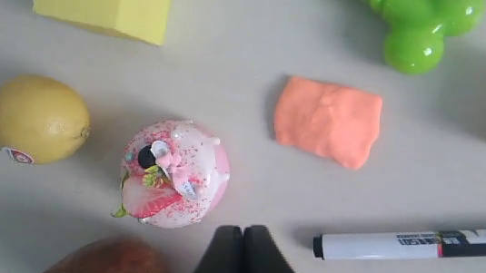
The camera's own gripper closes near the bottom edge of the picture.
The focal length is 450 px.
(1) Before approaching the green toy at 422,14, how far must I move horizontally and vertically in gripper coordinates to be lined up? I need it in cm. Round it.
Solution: Right 10 cm, then up 5 cm
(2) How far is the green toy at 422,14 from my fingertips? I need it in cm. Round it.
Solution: Roughly 18 cm
